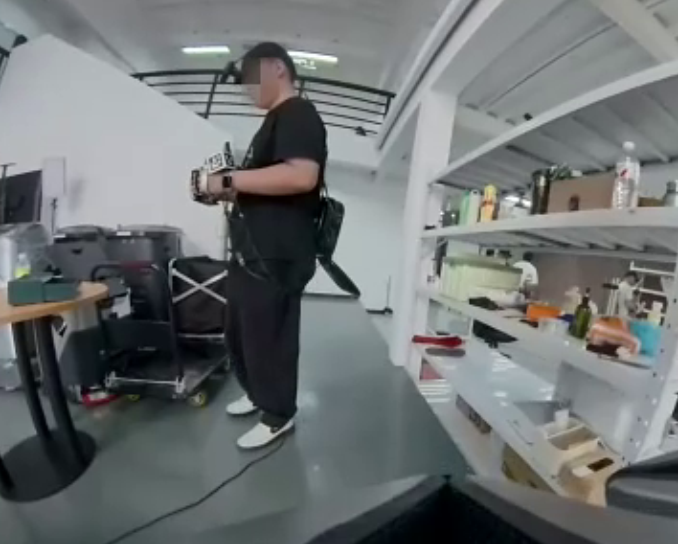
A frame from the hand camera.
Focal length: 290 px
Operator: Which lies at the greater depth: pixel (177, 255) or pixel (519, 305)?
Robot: Pixel (177, 255).
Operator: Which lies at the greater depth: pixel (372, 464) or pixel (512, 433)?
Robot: Pixel (372, 464).
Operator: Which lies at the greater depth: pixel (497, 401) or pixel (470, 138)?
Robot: Pixel (470, 138).
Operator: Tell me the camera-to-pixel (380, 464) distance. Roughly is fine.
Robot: 114 cm.
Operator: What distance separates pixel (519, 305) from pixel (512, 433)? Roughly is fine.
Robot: 60 cm.
